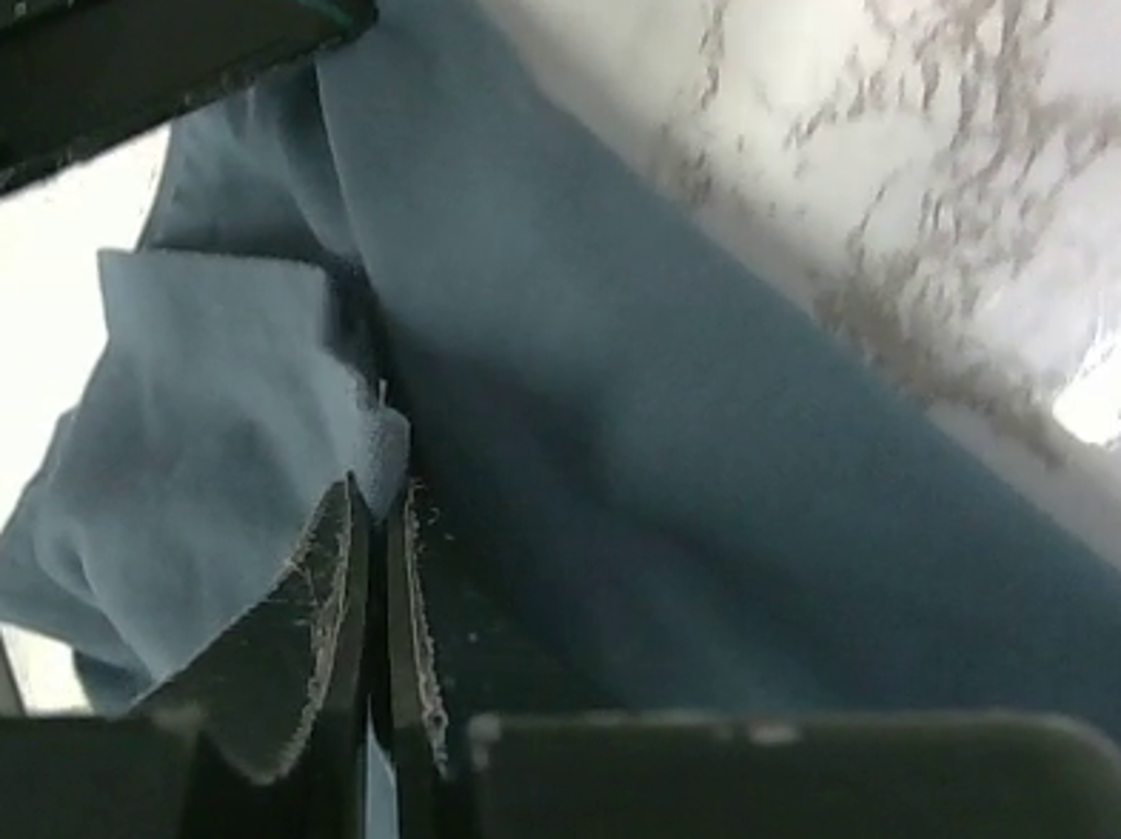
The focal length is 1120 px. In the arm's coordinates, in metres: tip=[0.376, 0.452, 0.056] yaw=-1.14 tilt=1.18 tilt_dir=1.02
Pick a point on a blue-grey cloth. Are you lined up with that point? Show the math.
Blue-grey cloth: at (734, 523)
Going straight down, the gripper lands at: (526, 494)
Gap right in the image ≈ 0.035 m
Gap up in the image ≈ -0.001 m
Image right, in the arm's axes = (cos(yaw), sin(yaw)) = (cos(-1.14), sin(-1.14)) = (0.418, -0.909)
Image up, in the arm's axes = (-sin(yaw), cos(yaw)) = (0.909, 0.418)
Move = gap right × image right + gap up × image up = 0.035 × (0.418, -0.909) + (-0.001) × (0.909, 0.418) = (0.014, -0.032) m
New position = tip + move = (0.376, 0.452) + (0.014, -0.032) = (0.390, 0.420) m
Length of the move = √(0.014² + (-0.032)²) = 0.035 m
Lined up (within 0.02 m)? 0.035 ≥ 0.02, so no
